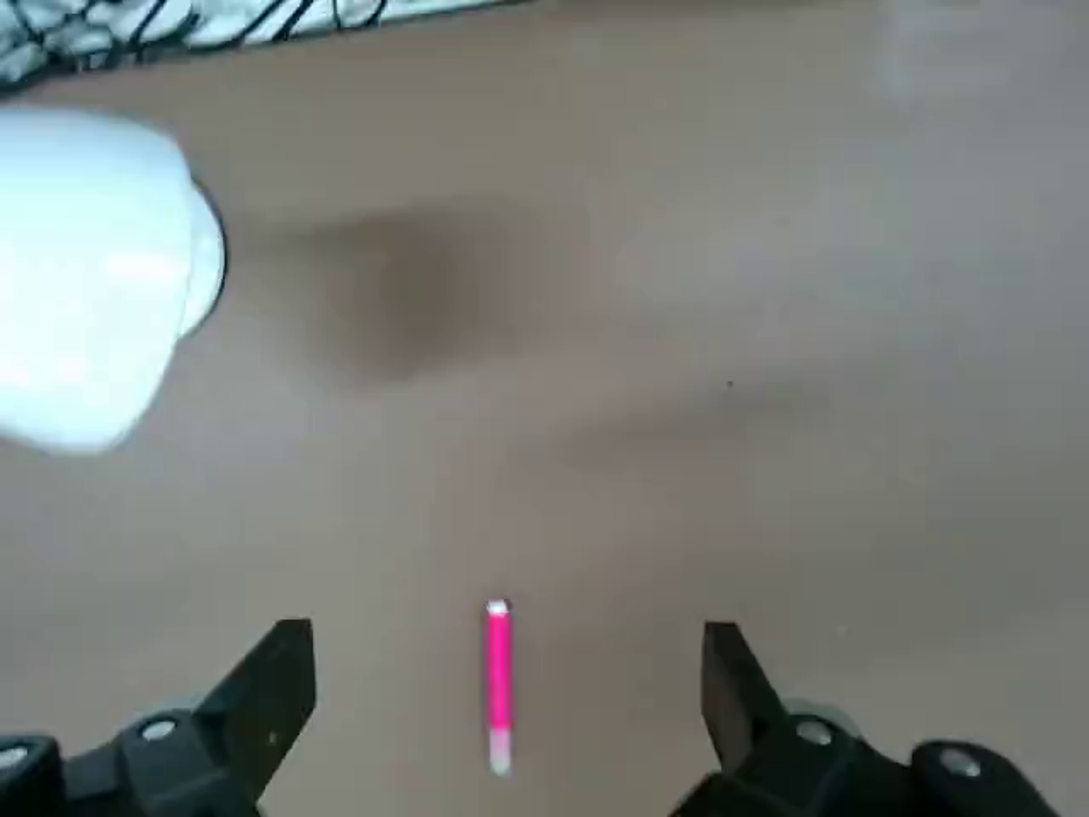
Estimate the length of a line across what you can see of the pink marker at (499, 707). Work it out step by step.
Real size: about 13.9 cm
Opposite edges: (496, 599), (501, 775)
Size in the image = sqrt((501 - 496)^2 + (775 - 599)^2) = 176 px
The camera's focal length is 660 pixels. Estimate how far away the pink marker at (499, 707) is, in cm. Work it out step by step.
Distance from the camera = focal length * real size / size in the image = 660 * 13.9 / 176 = 52.1 cm
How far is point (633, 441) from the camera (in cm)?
50.1
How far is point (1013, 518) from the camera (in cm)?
54.0
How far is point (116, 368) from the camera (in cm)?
19.0
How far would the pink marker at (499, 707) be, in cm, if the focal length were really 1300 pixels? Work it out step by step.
Distance from the camera = focal length * real size / size in the image = 1300 * 13.9 / 176 = 102.7 cm
